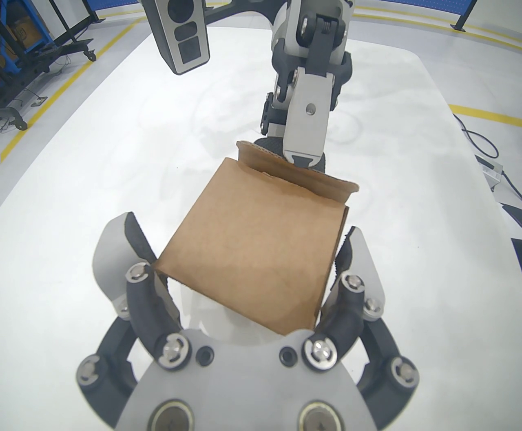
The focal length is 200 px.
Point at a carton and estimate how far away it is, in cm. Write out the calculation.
Location: (253, 244)
Endpoints: (190, 209), (332, 264)
Apparent size = √((332 - 190)² + (264 - 209)²) = 152 px
True size ≈ 8.2 cm
Distance = focal length · true size / apparent size = 200 · 8.2 / 152 = 10.8 cm
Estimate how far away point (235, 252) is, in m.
0.099
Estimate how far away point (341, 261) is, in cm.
10.1
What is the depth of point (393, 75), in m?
0.327
